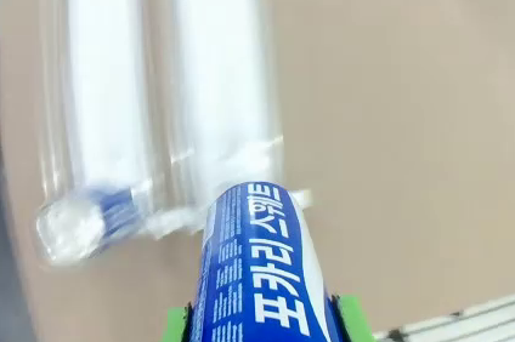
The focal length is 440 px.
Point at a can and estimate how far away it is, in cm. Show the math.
Pixel: (77, 226)
Endpoints: (72, 191), (100, 249)
Apparent span = √((100 − 72)² + (249 − 191)²) = 64 px
Real span ≈ 4.5 cm
Depth = focal length × real span / apparent span = 440 × 4.5 / 64 = 30.9 cm
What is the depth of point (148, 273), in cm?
43.6
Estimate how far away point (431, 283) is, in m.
0.446
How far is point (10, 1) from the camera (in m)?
0.401
